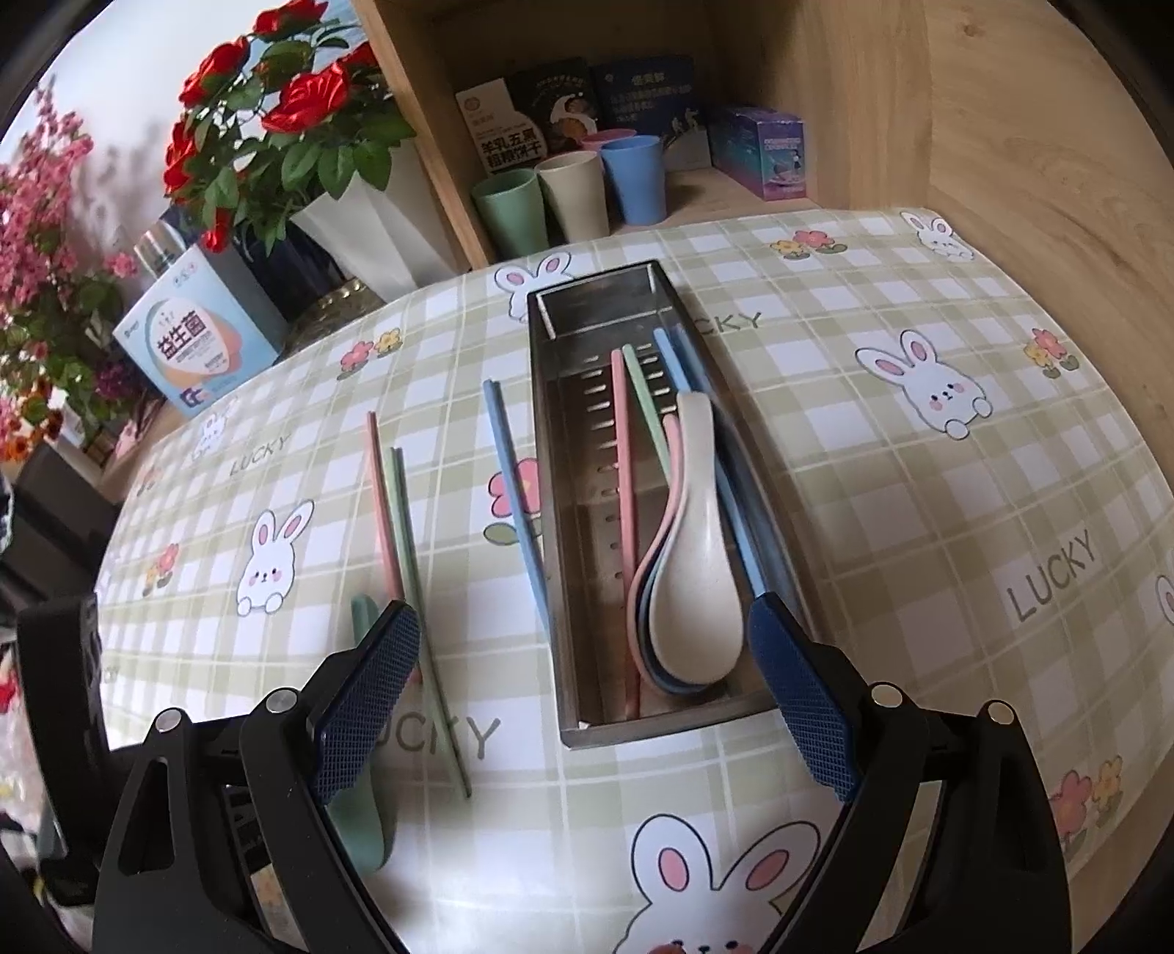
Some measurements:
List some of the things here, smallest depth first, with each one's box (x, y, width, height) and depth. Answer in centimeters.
blue chopstick: [669, 326, 133, 289]; 16.1 cm
white spoon: [649, 392, 94, 293]; 16.1 cm
green chopstick: [384, 448, 88, 350]; 19.0 cm
pink chopstick: [610, 349, 31, 370]; 22.5 cm
pink spoon: [625, 414, 58, 273]; 22.6 cm
pink chopstick: [366, 412, 38, 188]; 23.2 cm
green chopstick: [621, 344, 50, 135]; 25.3 cm
blue chopstick: [653, 328, 115, 270]; 26.1 cm
blue chopstick: [483, 380, 67, 258]; 26.5 cm
metal cutlery tray: [528, 261, 289, 487]; 31.9 cm
green cup: [471, 169, 79, 89]; 38.4 cm
purple box: [710, 106, 96, 94]; 39.6 cm
beige cup: [535, 150, 75, 92]; 39.7 cm
blue cup: [599, 135, 68, 90]; 39.8 cm

